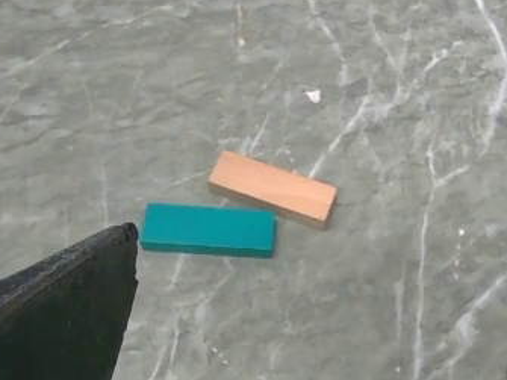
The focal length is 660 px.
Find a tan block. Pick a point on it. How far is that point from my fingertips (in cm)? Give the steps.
Where the fingertips would meet: at (322, 244), depth ≈ 14.9 cm
Tan block: at (274, 190), depth ≈ 39.6 cm
Ahead = object depth - fingertip depth = 39.6 - 14.9 = 24.7 cm
Right of the fingertips ≈ -3.9 cm
Down from the fingertips ≈ -0.4 cm
Distance = sqrt(ahead^2 + right^2 + down^2) = sqrt(24.7^2 + (-3.9)^2 + (-0.4)^2) = 25.0 cm
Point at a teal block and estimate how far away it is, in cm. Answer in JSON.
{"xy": [209, 229], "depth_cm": 38.1}
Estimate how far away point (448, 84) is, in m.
0.467
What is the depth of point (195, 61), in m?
0.454
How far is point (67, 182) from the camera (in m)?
0.399
